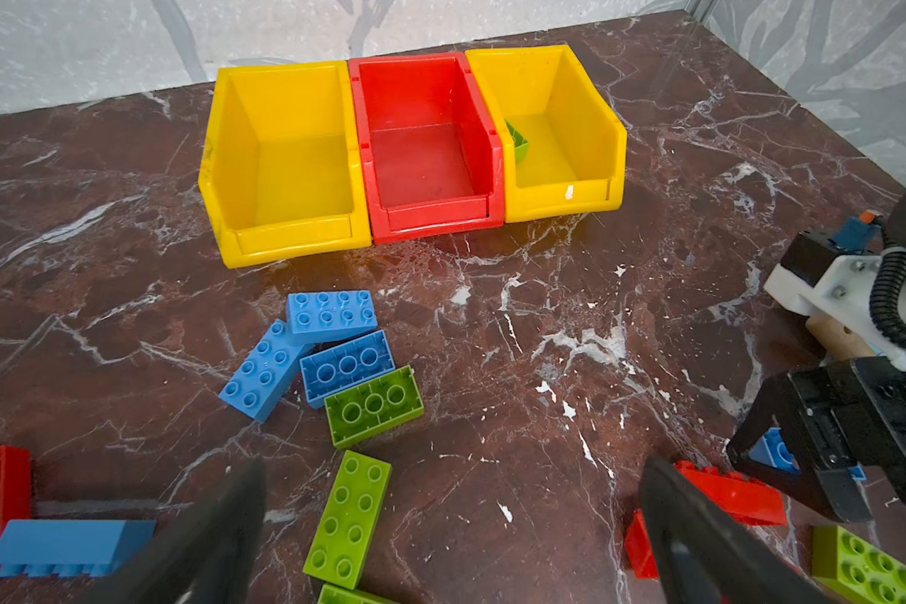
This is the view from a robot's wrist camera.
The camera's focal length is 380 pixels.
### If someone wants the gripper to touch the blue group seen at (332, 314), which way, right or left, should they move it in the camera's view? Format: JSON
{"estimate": "left"}

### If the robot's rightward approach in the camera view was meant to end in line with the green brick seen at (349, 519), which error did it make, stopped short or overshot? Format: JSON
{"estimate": "overshot"}

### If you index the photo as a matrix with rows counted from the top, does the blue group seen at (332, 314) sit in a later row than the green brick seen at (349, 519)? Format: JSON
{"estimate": "no"}

